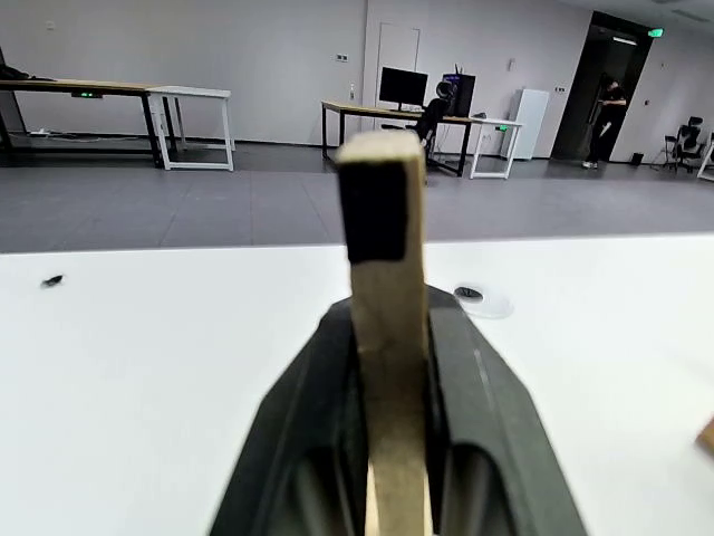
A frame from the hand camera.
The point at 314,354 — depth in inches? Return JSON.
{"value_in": 3}
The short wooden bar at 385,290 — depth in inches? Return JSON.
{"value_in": 2}
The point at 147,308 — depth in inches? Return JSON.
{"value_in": 11}
